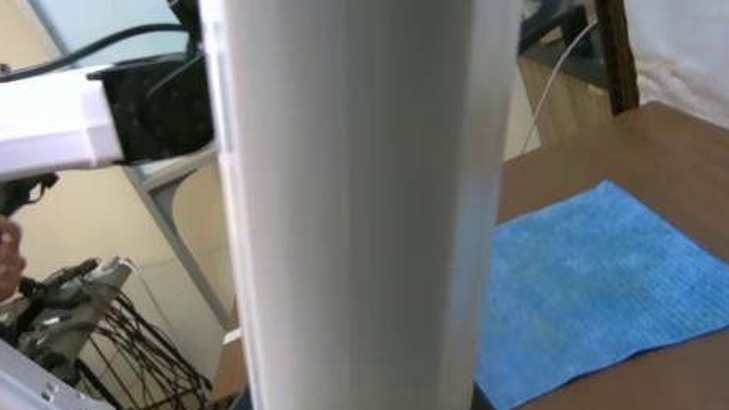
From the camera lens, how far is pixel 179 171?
4.789 feet

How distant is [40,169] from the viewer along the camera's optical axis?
0.299 m

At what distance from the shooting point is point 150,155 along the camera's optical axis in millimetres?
308

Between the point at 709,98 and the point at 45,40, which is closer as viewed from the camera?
the point at 709,98

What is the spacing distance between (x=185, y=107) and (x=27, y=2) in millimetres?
1286

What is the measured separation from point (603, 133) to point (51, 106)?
0.820 meters

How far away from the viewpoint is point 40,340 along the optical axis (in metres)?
1.083

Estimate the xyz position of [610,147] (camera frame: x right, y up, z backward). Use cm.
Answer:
(38.7, 9.1, -82.6)

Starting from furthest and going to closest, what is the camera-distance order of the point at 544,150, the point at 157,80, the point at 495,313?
the point at 544,150
the point at 495,313
the point at 157,80

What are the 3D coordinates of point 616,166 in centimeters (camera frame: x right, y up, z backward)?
(37.0, 5.6, -77.0)

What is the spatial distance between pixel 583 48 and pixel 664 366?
85.1cm

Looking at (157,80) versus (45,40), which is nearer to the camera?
(157,80)

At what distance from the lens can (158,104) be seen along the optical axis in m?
0.299

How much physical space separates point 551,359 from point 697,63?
0.513 metres

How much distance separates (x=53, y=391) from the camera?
36.8cm

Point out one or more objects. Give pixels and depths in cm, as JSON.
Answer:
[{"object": "blue cloth", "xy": [600, 294], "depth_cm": 56.8}]

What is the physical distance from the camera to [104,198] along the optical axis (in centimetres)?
147.9

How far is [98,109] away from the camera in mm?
296
